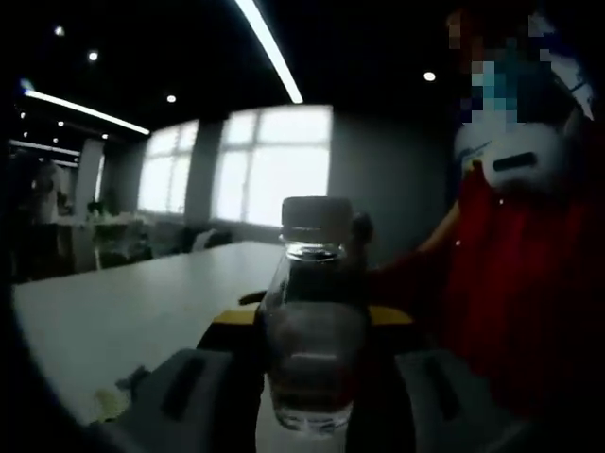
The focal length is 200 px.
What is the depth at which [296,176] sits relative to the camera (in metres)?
2.625

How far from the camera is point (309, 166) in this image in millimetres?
2586

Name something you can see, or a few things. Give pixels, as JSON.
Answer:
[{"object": "white table", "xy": [113, 321]}, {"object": "dark-looking capped bottle", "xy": [315, 321]}]

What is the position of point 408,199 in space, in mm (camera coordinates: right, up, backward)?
(1243, 270, -2308)

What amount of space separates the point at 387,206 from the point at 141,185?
4805mm

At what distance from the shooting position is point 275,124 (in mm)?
2669

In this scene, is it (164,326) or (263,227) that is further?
(263,227)

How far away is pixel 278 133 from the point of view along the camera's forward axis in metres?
2.664

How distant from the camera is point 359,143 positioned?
2434 millimetres

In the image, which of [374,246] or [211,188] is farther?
[211,188]

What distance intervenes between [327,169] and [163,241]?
239.1cm

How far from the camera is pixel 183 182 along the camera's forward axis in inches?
116.95

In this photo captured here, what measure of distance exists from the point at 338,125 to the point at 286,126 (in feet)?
2.427

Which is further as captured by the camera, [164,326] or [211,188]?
[211,188]

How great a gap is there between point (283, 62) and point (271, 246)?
193.3cm

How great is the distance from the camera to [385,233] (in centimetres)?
237.9

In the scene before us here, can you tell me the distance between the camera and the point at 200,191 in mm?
2900

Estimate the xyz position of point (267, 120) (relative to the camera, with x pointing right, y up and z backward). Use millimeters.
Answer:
(-648, 1511, -2693)
